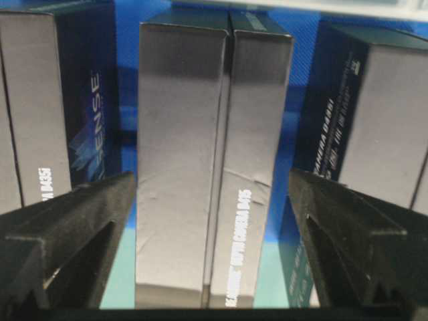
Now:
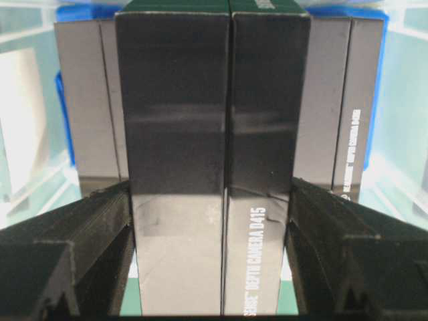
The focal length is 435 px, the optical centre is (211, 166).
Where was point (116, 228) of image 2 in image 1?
on the gripper
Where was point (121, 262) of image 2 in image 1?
on the gripper
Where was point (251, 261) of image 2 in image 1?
moved
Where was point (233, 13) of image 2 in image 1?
moved
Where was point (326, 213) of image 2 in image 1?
on the gripper
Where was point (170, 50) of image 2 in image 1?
moved
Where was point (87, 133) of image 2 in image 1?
out of view
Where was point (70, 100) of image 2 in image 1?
out of view
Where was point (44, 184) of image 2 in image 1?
out of view
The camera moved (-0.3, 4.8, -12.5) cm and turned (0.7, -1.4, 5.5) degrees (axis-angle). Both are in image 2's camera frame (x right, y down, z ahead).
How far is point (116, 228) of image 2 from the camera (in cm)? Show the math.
Same point in image 1: it moves with the camera, so can't triangulate
Estimated depth ≈ 11.8 cm
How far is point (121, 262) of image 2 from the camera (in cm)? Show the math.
Same point in image 1: it moves with the camera, so can't triangulate
Estimated depth ≈ 12.6 cm
